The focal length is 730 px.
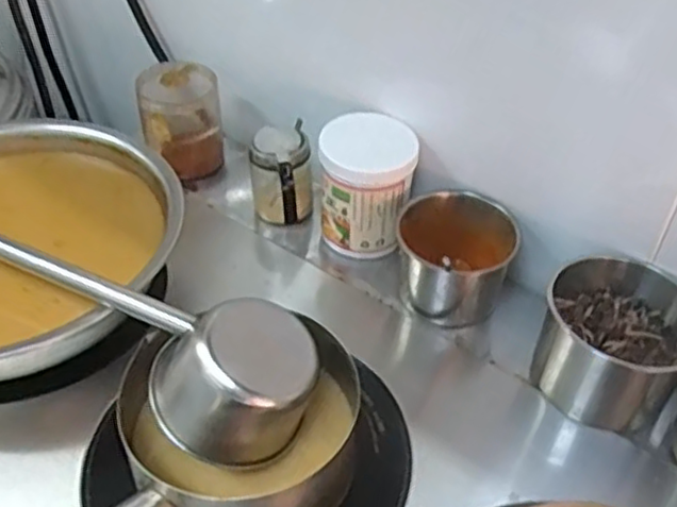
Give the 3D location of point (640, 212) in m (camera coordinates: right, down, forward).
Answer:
(0.356, -0.049, 0.833)

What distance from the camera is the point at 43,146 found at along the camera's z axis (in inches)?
34.18

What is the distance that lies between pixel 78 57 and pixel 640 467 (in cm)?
107.0

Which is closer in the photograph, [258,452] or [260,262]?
[258,452]

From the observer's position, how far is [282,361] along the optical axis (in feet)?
2.070

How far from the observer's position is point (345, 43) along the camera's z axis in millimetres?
1002

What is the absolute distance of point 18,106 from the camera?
41.81 inches

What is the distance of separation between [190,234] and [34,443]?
0.305 m

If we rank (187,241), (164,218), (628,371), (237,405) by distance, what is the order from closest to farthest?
(237,405) < (628,371) < (164,218) < (187,241)

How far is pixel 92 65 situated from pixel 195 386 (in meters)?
0.818

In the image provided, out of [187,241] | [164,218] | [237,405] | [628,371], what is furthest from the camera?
[187,241]

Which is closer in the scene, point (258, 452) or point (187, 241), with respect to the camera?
point (258, 452)

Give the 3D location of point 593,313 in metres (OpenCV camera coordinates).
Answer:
(0.262, 0.061, 0.729)

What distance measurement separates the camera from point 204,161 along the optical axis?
40.77 inches

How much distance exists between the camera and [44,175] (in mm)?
831

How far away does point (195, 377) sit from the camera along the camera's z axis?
61.9 cm

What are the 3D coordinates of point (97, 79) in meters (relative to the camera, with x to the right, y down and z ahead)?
(-0.407, -0.296, 1.254)

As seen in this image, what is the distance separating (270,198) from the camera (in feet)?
3.096

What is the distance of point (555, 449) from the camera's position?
830 millimetres

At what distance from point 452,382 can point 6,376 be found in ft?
1.635

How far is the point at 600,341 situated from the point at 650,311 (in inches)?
3.83

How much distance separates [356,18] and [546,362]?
1.771ft

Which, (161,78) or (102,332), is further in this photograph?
(161,78)
